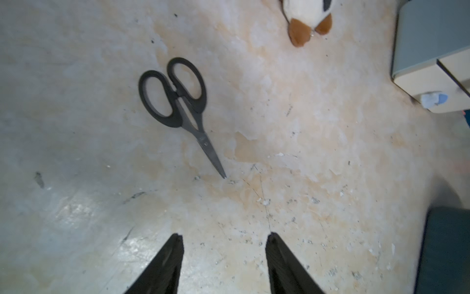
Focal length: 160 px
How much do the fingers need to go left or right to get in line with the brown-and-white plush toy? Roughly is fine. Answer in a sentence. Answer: I need to move sideways to line up with the brown-and-white plush toy, and the move is 0.09 m to the right.
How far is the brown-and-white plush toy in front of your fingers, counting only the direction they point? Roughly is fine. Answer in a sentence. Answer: The axial distance from the jaws to the brown-and-white plush toy is 0.18 m.
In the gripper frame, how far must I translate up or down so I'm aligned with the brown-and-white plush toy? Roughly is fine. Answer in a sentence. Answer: Seen from the wrist camera, the brown-and-white plush toy sits off the gripper axis vertically, at 0.13 m up.
